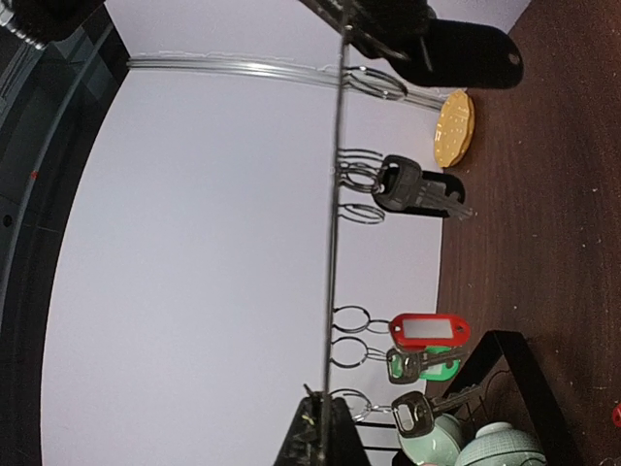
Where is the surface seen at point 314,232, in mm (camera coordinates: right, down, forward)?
(-11, -22, 725)

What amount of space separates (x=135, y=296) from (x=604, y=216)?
0.846 metres

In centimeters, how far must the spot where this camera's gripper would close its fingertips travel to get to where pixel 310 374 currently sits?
60.5

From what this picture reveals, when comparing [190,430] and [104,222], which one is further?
[104,222]

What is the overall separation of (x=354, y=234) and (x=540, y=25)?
572mm

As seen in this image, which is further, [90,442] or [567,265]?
[90,442]

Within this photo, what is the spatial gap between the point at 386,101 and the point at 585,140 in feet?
1.975

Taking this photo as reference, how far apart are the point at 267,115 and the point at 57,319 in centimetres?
75.1

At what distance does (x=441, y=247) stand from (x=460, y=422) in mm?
402

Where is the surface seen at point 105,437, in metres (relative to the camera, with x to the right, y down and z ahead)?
(-0.515, 0.467, 0.571)

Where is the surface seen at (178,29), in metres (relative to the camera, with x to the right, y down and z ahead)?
(-0.361, -0.542, 0.659)

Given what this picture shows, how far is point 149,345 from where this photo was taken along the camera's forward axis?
0.637 metres

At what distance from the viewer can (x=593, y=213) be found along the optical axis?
0.284m

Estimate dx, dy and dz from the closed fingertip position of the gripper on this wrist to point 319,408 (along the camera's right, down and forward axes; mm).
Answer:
(-1, -7, -12)

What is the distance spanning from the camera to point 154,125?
0.752 m

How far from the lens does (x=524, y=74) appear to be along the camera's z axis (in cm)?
43.3

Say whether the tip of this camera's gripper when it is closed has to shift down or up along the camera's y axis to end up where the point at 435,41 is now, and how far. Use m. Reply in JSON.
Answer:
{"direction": "up", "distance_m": 0.108}

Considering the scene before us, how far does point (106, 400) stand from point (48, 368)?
0.193 meters

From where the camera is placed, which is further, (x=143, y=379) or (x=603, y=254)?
(x=143, y=379)

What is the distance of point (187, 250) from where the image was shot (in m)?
0.692

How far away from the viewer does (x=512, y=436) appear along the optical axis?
263 millimetres

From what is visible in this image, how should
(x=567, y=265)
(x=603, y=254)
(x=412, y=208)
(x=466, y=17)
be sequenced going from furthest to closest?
(x=466, y=17), (x=567, y=265), (x=603, y=254), (x=412, y=208)

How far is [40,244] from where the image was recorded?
2261 millimetres

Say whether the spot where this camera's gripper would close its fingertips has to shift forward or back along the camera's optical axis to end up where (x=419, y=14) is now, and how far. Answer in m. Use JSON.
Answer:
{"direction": "back", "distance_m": 0.023}

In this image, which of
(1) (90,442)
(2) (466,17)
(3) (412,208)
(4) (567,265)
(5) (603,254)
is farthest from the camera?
(1) (90,442)

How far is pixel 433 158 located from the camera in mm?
791

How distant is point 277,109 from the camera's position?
0.790 metres
